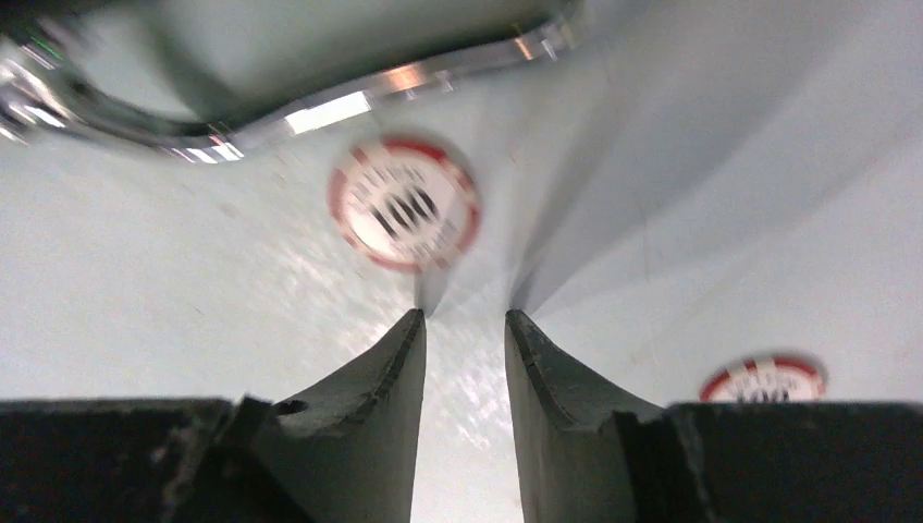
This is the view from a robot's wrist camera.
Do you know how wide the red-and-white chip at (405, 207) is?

It's about 1.6 inches across.

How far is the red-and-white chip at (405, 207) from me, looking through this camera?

Roughly 5.1 inches from the viewpoint.

